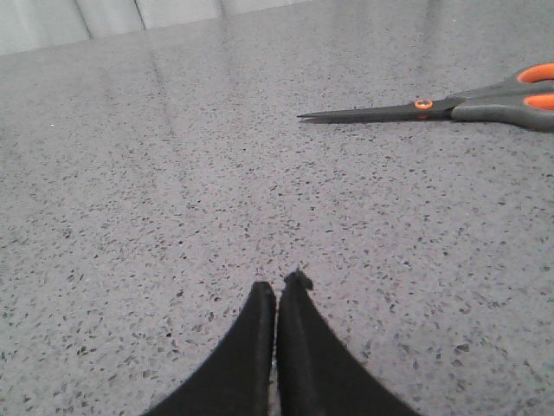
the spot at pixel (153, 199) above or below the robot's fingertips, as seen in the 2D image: Above.
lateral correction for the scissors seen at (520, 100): Right.
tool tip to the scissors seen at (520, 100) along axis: 15.4 centimetres.
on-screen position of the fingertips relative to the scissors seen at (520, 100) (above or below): Below.
